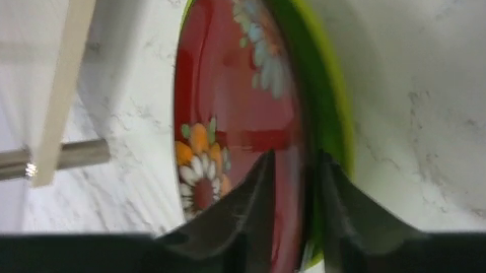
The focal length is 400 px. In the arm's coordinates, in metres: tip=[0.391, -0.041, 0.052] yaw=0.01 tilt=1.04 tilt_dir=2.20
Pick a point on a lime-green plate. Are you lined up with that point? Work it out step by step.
Lime-green plate: at (326, 101)
Going straight down, the gripper lands at: (335, 152)
Error right in the image ≈ -0.004 m
Error up in the image ≈ 0.021 m
Image right, in the arm's axes = (cos(yaw), sin(yaw)) = (cos(0.01), sin(0.01)) = (1.000, 0.010)
Image up, in the arm's axes = (-sin(yaw), cos(yaw)) = (-0.010, 1.000)
Move = error right · image right + error up · image up = -0.004 · (1.000, 0.010) + 0.021 · (-0.010, 1.000) = (-0.004, 0.021) m
Goal = tip + move = (0.391, -0.041) + (-0.004, 0.021) = (0.387, -0.020) m
Distance to move = √((-0.004)² + 0.021²) = 0.021 m
Lined up (within 0.02 m)? 0.021 ≥ 0.02, so no
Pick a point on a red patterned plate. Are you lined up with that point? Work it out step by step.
Red patterned plate: at (235, 96)
Going straight down, the gripper lands at: (335, 152)
Error right in the image ≈ -0.064 m
Error up in the image ≈ 0.021 m
Image right, in the arm's axes = (cos(yaw), sin(yaw)) = (cos(0.01), sin(0.01)) = (1.000, 0.010)
Image up, in the arm's axes = (-sin(yaw), cos(yaw)) = (-0.010, 1.000)
Move = error right · image right + error up · image up = -0.064 · (1.000, 0.010) + 0.021 · (-0.010, 1.000) = (-0.064, 0.020) m
Goal = tip + move = (0.391, -0.041) + (-0.064, 0.020) = (0.327, -0.021) m
Distance to move = √((-0.064)² + 0.020²) = 0.067 m
Lined up (within 0.02 m)? 0.067 ≥ 0.02, so no
